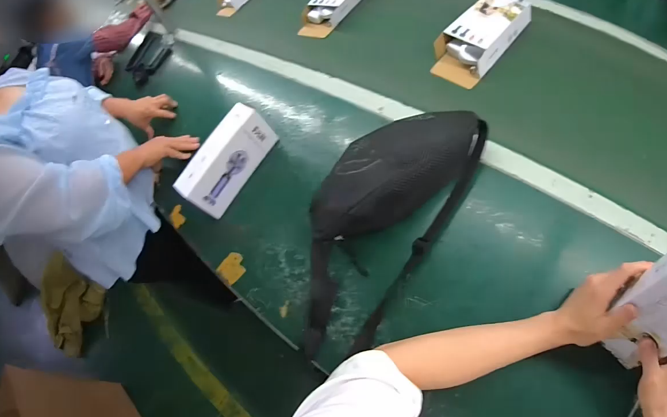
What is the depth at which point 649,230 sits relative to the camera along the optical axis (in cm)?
38.6

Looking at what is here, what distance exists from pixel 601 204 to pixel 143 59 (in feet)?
4.572

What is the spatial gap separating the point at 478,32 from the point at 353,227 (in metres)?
0.437

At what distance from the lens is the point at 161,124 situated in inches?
33.76

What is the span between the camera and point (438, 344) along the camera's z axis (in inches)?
14.62

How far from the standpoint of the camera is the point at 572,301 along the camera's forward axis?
14.29 inches

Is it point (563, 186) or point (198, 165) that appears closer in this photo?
point (563, 186)

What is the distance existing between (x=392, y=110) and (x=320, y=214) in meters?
0.251

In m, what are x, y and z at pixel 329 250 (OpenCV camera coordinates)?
(-0.006, 0.063, 0.530)

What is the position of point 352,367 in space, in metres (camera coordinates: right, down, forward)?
(0.017, 0.186, 0.385)

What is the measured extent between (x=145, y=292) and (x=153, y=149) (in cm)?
80.4

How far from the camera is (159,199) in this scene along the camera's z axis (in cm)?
77.2

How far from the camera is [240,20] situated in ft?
3.183

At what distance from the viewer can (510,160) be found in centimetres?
48.3

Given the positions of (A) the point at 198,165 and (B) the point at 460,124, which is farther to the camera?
(A) the point at 198,165

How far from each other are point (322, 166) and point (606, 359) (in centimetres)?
55.4

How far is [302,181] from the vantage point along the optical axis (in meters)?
0.643

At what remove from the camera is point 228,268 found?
0.604 metres

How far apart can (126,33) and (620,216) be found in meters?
1.605

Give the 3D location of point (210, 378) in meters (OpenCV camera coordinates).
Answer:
(-0.505, 0.659, 1.221)
